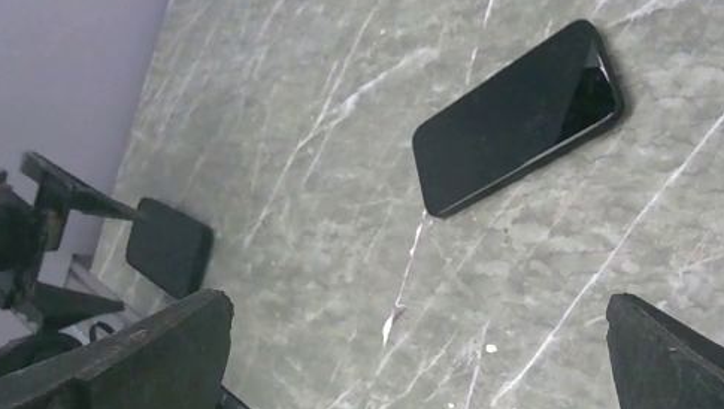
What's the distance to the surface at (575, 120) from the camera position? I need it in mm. 357 millimetres, roughly.
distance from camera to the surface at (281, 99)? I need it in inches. I'd estimate 23.4 inches.
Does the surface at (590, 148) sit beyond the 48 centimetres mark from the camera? No
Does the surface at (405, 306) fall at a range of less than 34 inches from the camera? Yes
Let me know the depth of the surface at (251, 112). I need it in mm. It's about 627 millimetres away.
